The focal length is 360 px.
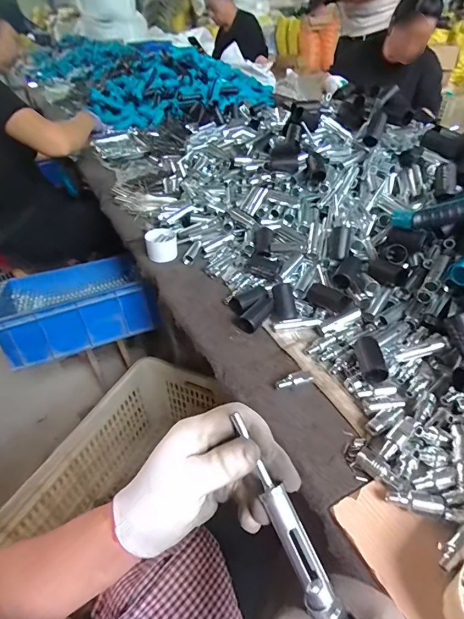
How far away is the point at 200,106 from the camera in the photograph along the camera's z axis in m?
1.446

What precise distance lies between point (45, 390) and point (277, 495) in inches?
44.62

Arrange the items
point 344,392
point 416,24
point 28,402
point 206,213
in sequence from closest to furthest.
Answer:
point 344,392, point 206,213, point 28,402, point 416,24

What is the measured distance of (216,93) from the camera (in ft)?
5.253

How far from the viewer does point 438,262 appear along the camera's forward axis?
59.0 centimetres

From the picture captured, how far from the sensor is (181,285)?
2.303 ft

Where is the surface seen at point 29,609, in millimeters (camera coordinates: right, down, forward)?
(-156, 231, 279)

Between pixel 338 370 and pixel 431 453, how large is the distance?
0.518 feet

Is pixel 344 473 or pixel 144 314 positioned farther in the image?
pixel 144 314

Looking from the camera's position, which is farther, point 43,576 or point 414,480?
point 414,480

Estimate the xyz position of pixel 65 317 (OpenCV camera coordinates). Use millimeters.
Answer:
(-395, 19, 860)

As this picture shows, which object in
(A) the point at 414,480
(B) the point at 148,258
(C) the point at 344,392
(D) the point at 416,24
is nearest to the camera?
(A) the point at 414,480

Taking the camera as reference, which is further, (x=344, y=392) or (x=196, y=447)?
(x=344, y=392)

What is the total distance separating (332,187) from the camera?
0.766m

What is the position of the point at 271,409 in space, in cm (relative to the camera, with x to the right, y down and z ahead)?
(5.3, 13.4, 48.6)

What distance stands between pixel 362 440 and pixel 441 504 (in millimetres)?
102

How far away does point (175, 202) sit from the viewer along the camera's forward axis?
37.08 inches

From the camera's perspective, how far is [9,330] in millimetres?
819

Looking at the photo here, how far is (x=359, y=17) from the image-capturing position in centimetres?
215.6

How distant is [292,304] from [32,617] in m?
0.476

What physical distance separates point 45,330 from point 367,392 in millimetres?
724

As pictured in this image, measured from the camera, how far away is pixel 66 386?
1208 mm

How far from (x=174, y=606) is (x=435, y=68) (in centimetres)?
223.0
